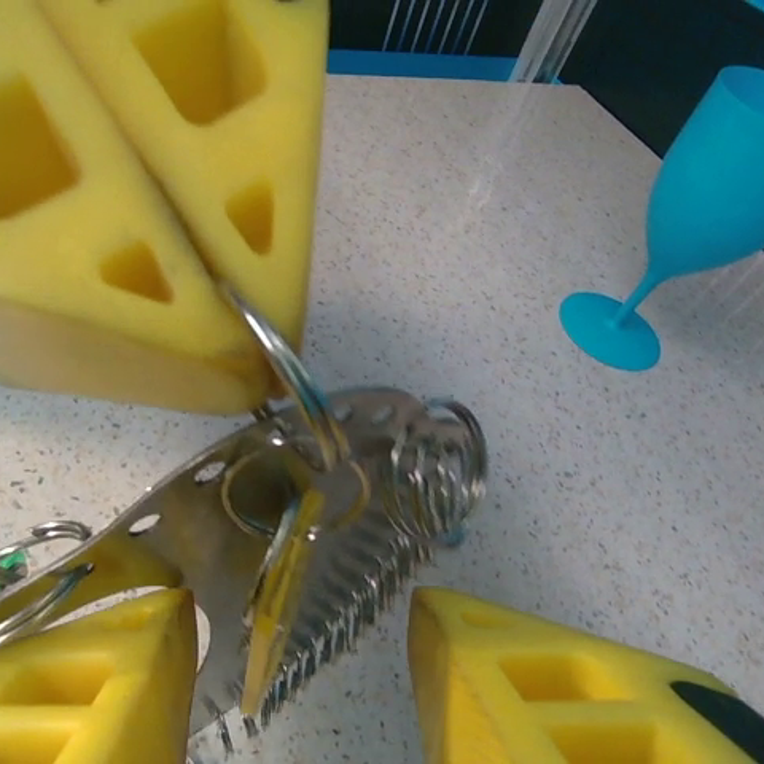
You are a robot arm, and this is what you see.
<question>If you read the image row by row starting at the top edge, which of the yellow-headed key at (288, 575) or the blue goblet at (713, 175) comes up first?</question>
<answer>the blue goblet</answer>
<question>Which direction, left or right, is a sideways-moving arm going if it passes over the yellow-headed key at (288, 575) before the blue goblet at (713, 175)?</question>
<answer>right</answer>
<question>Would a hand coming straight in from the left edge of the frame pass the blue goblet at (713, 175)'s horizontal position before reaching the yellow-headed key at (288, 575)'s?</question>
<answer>no</answer>
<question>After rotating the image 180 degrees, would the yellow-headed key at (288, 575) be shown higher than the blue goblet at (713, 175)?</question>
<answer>yes</answer>
